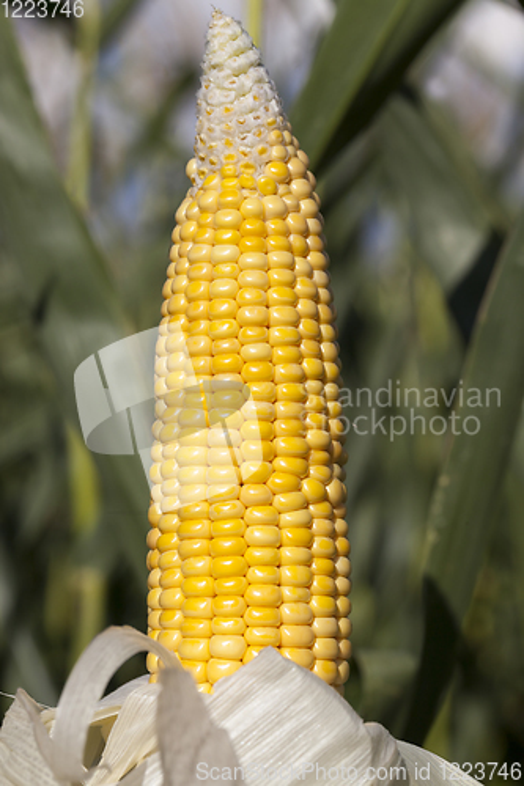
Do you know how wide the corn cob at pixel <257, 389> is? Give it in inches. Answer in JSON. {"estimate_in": 1.7}
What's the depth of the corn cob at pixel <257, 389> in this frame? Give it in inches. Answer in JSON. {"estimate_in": 9.8}
